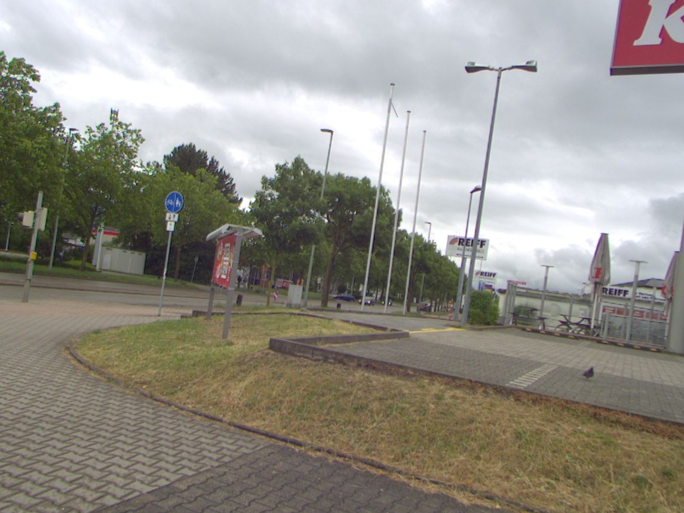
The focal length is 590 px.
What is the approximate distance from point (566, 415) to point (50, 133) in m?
36.6

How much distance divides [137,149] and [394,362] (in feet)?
144

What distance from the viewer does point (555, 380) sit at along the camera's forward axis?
25.3 feet

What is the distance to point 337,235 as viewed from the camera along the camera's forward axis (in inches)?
1478

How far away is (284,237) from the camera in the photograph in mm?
28503

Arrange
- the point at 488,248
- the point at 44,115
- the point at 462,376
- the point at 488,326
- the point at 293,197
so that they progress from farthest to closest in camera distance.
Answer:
the point at 488,248 → the point at 44,115 → the point at 293,197 → the point at 488,326 → the point at 462,376

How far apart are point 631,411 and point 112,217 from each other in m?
42.6

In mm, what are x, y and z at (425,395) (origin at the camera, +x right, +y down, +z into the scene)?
(790, 1286, 5691)

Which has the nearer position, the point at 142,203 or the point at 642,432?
the point at 642,432

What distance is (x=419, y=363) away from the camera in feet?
24.5

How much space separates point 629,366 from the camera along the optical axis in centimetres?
1179

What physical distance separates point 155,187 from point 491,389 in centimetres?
4635

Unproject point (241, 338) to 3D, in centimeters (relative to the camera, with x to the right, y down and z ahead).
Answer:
(-158, 124, 909)

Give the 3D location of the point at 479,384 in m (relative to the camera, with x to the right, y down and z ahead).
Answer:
(1.33, 1.20, 5.78)

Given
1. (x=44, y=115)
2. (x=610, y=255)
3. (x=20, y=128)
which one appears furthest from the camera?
(x=44, y=115)

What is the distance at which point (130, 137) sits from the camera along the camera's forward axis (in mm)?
46265

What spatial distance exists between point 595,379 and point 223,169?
7147 centimetres

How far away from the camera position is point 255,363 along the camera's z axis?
6.62 meters

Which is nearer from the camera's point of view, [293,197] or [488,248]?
[293,197]

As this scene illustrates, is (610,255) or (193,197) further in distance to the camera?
(193,197)

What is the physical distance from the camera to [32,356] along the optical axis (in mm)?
7314

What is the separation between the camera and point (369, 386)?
19.3ft

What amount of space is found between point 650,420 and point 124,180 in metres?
45.0
